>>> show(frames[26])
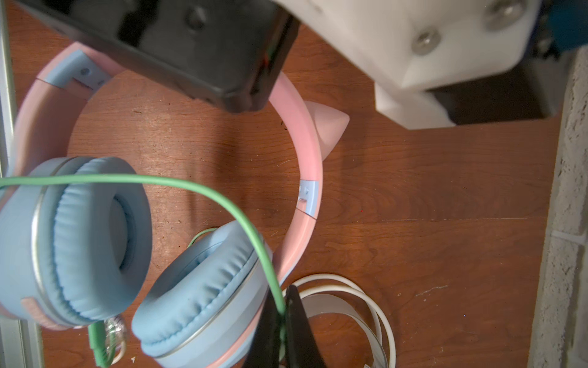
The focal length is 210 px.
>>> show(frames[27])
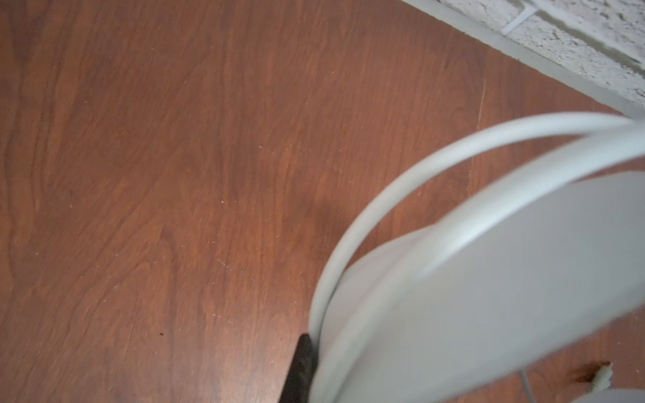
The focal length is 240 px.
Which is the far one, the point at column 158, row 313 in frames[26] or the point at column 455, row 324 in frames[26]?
point at column 455, row 324 in frames[26]
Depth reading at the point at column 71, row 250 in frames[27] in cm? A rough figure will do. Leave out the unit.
16
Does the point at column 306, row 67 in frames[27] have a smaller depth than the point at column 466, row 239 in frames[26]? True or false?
True
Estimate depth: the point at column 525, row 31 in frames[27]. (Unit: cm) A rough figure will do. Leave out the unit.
28
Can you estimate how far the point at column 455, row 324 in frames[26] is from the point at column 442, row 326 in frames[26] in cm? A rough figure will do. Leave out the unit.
2
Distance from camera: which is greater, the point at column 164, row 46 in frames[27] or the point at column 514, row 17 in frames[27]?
point at column 514, row 17 in frames[27]
